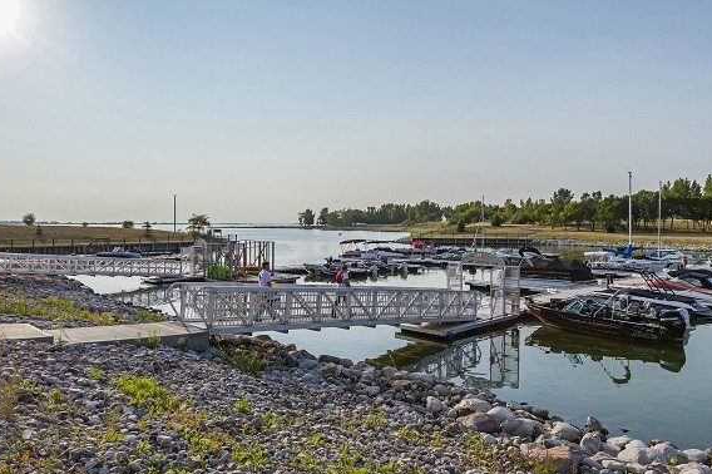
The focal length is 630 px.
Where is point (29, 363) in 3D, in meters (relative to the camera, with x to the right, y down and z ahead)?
(-5.91, 2.29, 11.61)

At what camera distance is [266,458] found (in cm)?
912

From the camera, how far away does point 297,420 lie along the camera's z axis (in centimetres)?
1113

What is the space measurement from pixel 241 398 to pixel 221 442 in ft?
8.41

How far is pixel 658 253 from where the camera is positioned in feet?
219

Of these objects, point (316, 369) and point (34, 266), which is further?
point (34, 266)

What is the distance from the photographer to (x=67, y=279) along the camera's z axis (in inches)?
1534

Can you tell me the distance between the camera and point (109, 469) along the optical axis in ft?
25.5

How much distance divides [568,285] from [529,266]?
6907mm

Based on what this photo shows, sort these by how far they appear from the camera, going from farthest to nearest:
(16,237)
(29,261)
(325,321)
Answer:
(16,237) → (29,261) → (325,321)

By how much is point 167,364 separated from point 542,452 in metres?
7.71

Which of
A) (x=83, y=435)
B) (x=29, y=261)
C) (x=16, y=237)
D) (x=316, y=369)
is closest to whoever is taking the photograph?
(x=83, y=435)

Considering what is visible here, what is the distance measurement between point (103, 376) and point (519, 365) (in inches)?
582

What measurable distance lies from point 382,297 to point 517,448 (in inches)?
513

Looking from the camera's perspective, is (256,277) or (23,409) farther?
(256,277)

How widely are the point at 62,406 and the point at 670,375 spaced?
732 inches

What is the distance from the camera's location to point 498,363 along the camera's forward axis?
2247 centimetres

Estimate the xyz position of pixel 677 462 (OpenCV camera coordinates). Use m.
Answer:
(5.92, 4.15, 11.59)

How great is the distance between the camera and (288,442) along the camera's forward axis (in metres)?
9.89

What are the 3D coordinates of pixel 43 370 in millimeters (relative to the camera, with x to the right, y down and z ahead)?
(-5495, 2351, 11258)

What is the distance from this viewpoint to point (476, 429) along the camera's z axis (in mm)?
11961

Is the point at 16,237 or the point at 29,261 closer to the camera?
the point at 29,261

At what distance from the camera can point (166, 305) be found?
32800 mm
